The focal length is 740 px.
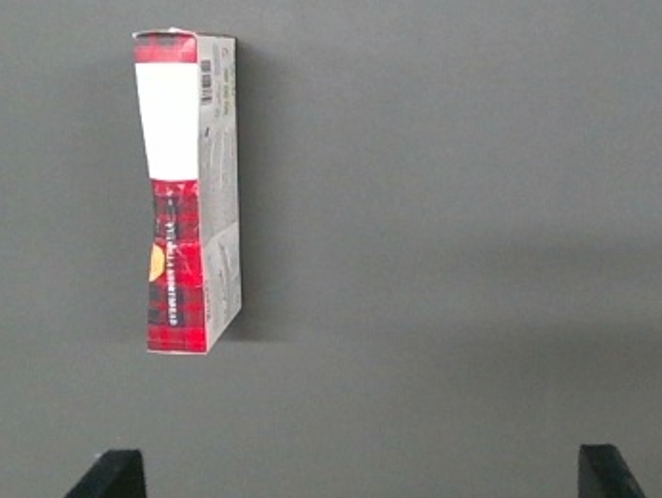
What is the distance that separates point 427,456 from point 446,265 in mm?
160

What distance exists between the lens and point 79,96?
1.788 ft

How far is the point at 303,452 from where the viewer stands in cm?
60.5

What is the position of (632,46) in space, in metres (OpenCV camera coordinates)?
(0.212, -0.142, 0.497)

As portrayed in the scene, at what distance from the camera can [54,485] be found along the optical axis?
2.251 feet

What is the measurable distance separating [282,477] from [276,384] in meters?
0.082

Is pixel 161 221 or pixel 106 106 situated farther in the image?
pixel 106 106

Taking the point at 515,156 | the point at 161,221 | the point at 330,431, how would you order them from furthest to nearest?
the point at 330,431 → the point at 515,156 → the point at 161,221

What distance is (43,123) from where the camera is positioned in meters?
0.553

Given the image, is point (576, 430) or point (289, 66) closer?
point (289, 66)

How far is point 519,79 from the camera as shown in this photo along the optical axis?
51.3 cm

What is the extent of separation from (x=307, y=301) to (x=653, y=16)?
0.325m

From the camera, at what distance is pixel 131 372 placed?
1.967 feet

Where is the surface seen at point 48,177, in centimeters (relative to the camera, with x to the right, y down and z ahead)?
(-20.4, -5.3, 56.4)

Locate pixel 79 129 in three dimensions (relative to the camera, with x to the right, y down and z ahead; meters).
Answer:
(-0.180, -0.087, 0.552)

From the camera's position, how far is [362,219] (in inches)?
21.72

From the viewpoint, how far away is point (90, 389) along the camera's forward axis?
60.7 cm

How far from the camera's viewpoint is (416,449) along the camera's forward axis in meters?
0.595

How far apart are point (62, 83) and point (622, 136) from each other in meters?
0.403

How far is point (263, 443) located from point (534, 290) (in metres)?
0.247

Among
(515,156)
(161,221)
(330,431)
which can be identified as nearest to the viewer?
(161,221)

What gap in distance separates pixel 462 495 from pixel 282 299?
0.218 metres

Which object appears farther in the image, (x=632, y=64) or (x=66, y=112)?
(x=66, y=112)
